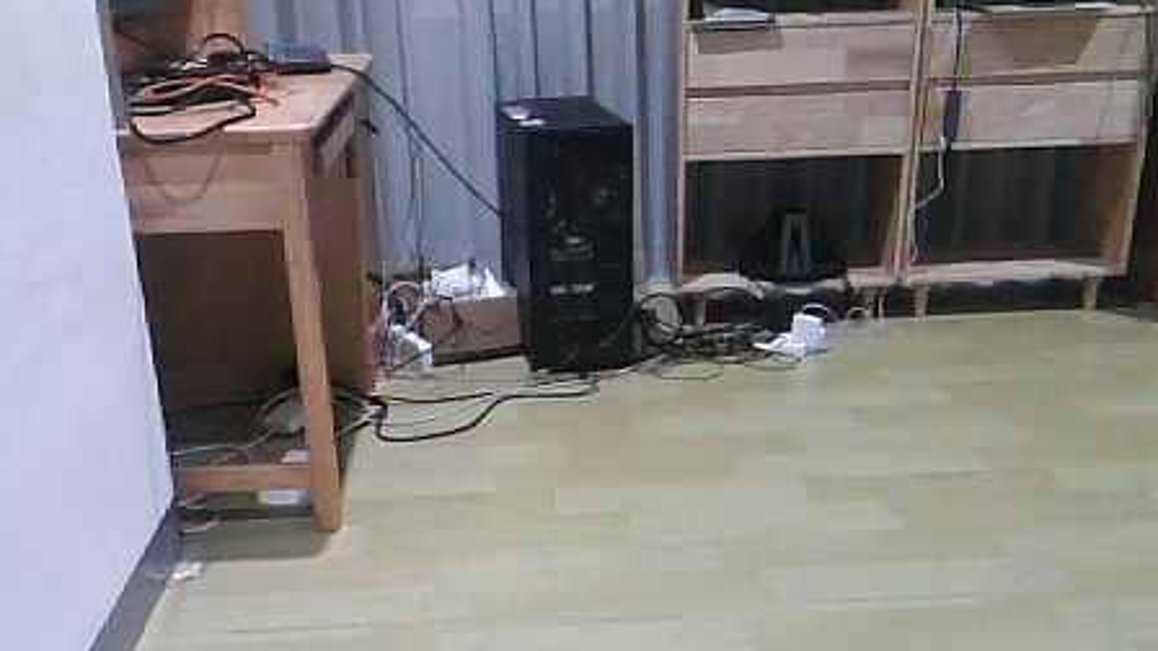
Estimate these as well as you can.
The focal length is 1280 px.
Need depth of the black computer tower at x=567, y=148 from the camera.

2.86 m

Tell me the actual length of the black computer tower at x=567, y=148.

0.66 m

